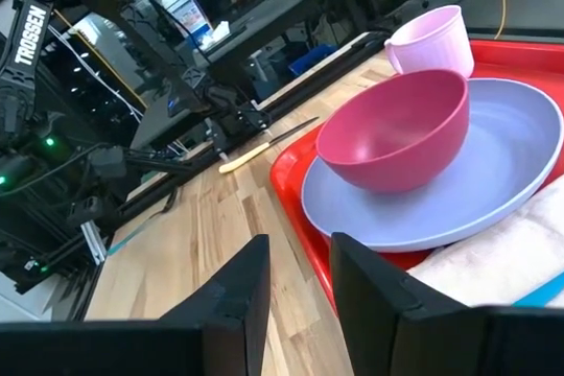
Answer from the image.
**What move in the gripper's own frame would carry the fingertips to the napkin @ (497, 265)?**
Right by 15.7 cm, down by 8.2 cm and forward by 11.4 cm.

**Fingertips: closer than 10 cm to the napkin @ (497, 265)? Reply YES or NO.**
NO.

